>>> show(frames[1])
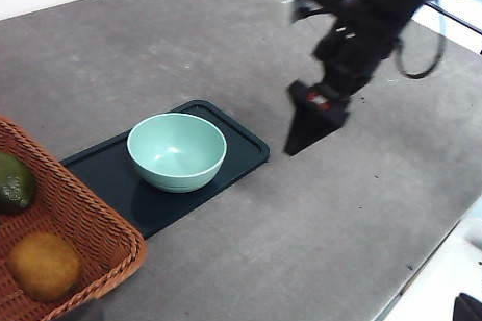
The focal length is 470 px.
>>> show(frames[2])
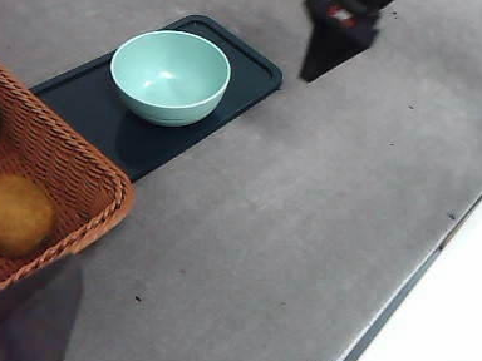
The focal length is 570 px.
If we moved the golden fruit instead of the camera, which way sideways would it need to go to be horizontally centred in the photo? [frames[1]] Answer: right
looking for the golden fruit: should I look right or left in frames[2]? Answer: left
